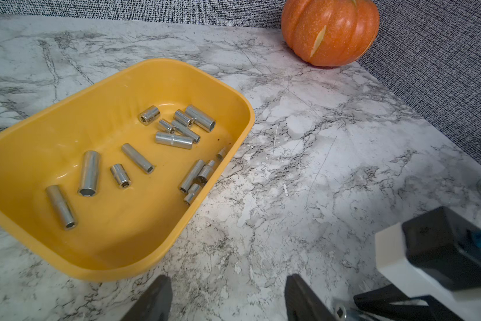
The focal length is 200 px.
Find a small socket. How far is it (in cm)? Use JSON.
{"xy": [152, 113], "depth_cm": 26.5}
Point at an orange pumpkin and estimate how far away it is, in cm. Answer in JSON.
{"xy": [328, 23], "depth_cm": 39.5}
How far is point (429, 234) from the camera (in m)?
0.11
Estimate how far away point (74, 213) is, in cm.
18.8
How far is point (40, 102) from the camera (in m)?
0.25
